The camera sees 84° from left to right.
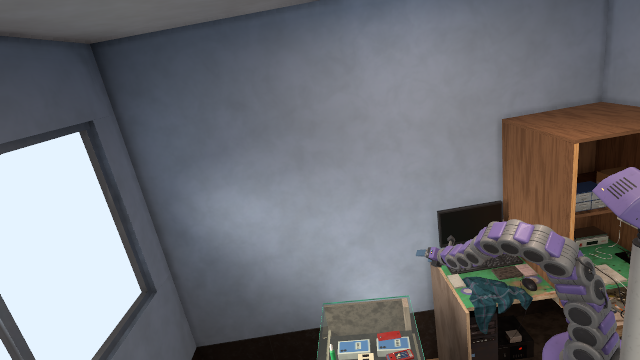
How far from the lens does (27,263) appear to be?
4.778 ft

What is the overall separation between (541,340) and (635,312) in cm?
176.3

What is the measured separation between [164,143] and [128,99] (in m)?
0.32

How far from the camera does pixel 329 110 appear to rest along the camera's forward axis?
2.13 meters

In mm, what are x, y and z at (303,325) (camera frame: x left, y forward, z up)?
(122, 2616, -1072)

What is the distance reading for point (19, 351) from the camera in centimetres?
130.5

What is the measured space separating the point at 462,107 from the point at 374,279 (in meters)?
1.29

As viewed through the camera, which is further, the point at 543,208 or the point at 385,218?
the point at 385,218

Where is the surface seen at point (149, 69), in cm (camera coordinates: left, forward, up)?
(98.0, 203.9, 63.5)

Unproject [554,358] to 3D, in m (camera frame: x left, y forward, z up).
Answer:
(-0.812, 1.229, -0.618)

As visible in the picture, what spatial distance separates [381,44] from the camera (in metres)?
2.02

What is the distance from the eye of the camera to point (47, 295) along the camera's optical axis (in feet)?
5.00

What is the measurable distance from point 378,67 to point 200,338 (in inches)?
89.54

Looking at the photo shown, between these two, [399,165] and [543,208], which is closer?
[543,208]

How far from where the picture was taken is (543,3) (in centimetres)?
197.8

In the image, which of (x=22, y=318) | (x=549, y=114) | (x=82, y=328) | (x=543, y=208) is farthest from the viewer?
(x=549, y=114)

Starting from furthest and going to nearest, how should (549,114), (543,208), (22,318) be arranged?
(549,114) → (543,208) → (22,318)

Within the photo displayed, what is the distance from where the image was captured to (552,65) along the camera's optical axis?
208.2 centimetres

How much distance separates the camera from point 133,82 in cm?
206.0

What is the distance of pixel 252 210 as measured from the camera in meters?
2.32

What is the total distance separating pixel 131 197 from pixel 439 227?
1920 millimetres

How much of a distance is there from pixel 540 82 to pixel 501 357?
67.76 inches

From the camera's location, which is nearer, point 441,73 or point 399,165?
point 441,73
